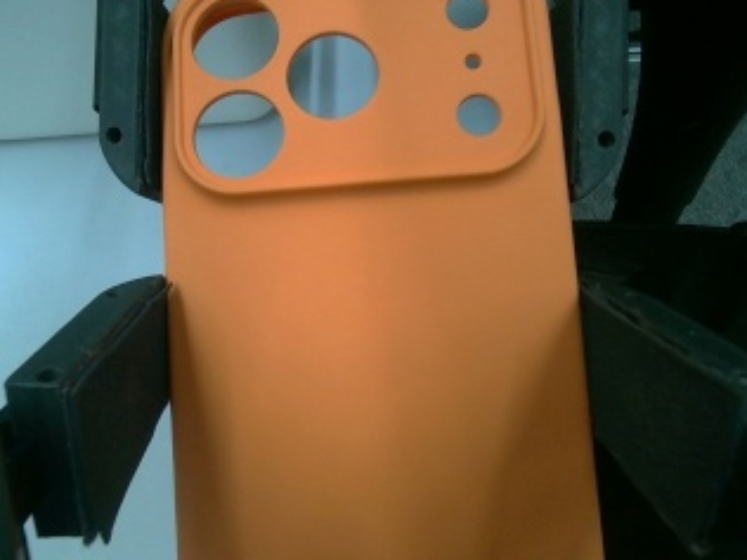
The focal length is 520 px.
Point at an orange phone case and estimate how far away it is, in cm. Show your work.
Pixel: (384, 417)
Edges: (172, 285), (574, 269)
Span in pixels = √((574 − 172)² + (285 − 269)²) = 402 px
True span ≈ 6.7 cm
Distance = focal length × true span / span in pixels = 520 × 6.7 / 402 = 8.7 cm
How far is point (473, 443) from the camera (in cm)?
8.1
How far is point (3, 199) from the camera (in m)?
0.268
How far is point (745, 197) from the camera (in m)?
0.657
